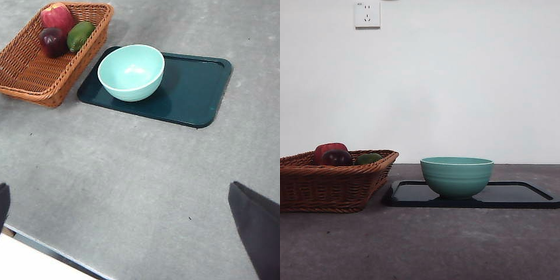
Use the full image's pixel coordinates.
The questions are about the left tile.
Only counting the approach direction, the plate @ x=196, y=91 is forward of the fingertip plane by 41.0cm.
The side of the gripper that the plate @ x=196, y=91 is on is the right.
